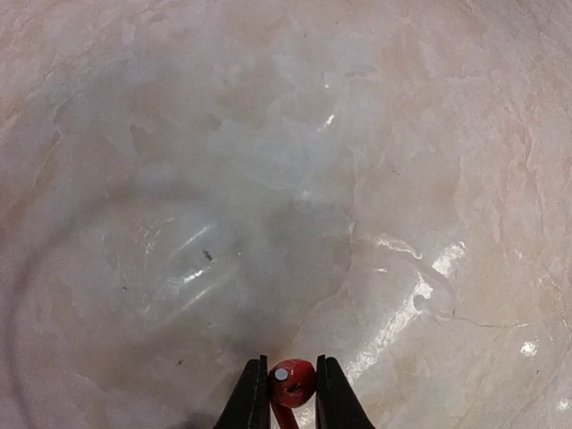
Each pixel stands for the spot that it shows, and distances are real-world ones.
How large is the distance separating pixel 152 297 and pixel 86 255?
34mm

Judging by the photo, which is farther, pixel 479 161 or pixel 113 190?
pixel 479 161

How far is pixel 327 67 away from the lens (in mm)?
138

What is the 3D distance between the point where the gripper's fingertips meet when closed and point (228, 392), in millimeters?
38

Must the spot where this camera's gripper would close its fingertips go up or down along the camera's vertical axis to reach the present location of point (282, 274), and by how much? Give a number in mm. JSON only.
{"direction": "up", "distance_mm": 27}

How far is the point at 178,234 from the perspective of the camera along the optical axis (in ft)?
0.389

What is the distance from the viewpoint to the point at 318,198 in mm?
128

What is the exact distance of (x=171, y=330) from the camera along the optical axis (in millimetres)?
113

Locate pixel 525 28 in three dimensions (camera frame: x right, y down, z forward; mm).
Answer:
(194, -153, 173)

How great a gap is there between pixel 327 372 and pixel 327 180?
77mm

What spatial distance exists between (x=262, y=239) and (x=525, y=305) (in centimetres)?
15.0

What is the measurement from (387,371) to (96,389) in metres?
0.127

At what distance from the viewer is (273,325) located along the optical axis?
119mm

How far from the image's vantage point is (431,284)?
0.131 metres

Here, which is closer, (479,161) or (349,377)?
(349,377)

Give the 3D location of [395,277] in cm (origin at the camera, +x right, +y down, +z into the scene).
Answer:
(4.7, 2.7, 12.9)

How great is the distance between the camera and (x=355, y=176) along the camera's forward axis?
0.433 ft

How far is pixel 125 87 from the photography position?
0.123 meters

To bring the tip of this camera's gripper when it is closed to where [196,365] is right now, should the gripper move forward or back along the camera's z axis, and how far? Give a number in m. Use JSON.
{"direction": "forward", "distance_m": 0.018}

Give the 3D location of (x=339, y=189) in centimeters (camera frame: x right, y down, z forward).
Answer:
(2.2, -1.0, 13.0)

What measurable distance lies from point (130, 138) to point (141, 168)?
0.015 metres

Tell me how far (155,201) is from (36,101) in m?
0.089

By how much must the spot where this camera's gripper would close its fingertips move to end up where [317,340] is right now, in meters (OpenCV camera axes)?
(0.011, 0.000, 0.026)

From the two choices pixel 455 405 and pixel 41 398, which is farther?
pixel 455 405

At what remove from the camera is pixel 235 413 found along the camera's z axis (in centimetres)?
6.4
